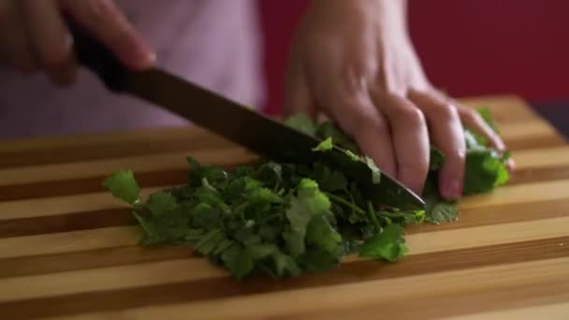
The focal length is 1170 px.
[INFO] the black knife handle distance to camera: 27.7 inches
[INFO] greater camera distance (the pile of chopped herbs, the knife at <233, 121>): the knife
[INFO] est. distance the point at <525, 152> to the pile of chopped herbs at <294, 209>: 7.4 inches
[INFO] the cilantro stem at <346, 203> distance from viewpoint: 22.9 inches
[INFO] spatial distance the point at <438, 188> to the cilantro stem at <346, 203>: 2.5 inches
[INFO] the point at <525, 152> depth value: 26.8 inches
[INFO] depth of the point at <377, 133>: 24.7 inches
